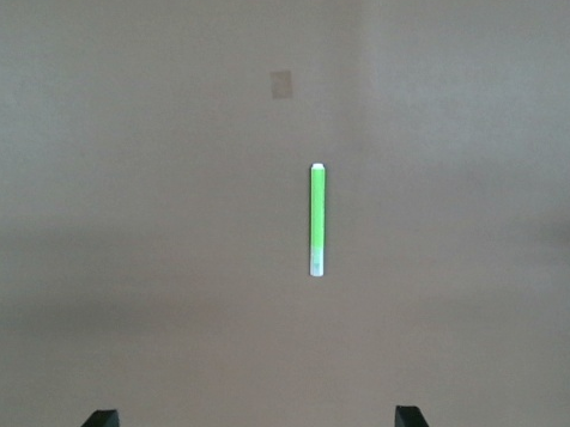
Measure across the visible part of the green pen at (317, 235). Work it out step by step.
Physical span ≈ 13.3 cm
Edges: (317, 163), (317, 275)
Span in the image = 275 − 163 = 112 px
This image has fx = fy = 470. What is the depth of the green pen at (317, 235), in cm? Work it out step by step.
Distance = focal length × physical span ÷ span in the image = 470 × 13.3 ÷ 112 = 55.8 cm
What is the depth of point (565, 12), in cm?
52.8
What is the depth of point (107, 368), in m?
0.565
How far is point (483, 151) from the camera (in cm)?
55.0
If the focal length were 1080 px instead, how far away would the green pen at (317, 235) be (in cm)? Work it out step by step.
Distance = focal length × physical span ÷ span in the image = 1080 × 13.3 ÷ 112 = 128.2 cm
